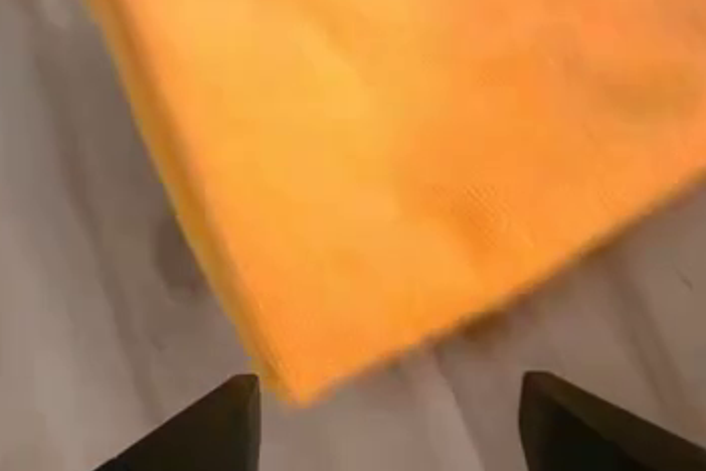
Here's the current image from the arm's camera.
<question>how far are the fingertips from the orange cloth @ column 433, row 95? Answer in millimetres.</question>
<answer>Distance is 96 mm.</answer>
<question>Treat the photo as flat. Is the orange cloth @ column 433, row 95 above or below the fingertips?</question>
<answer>In the photo, the orange cloth @ column 433, row 95 is above the fingertips.</answer>
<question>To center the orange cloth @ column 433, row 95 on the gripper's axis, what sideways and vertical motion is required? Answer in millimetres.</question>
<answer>Shift 15 mm right and 43 mm up.</answer>
